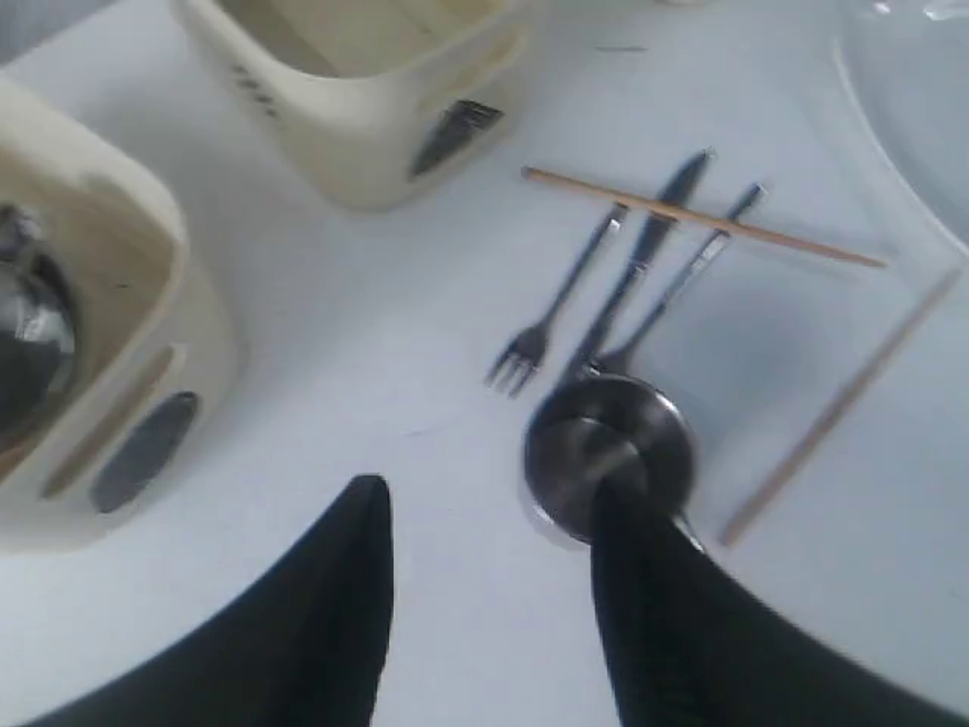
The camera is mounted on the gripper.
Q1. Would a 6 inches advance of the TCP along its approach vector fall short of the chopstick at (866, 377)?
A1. Yes

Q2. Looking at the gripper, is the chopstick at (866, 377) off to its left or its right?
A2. Right, as far as I can tell.

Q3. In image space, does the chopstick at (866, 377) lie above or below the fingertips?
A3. In the 2D image, the chopstick at (866, 377) is above the fingertips.

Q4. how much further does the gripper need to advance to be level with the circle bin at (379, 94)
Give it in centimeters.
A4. It's 26.5 centimeters.

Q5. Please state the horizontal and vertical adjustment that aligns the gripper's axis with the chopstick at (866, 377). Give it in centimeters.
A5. It's 22.7 centimeters right and 11.2 centimeters down in the gripper's frame.

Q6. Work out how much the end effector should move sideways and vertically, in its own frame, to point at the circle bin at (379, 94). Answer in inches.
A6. Move 2.0 inches left and 2.1 inches up.

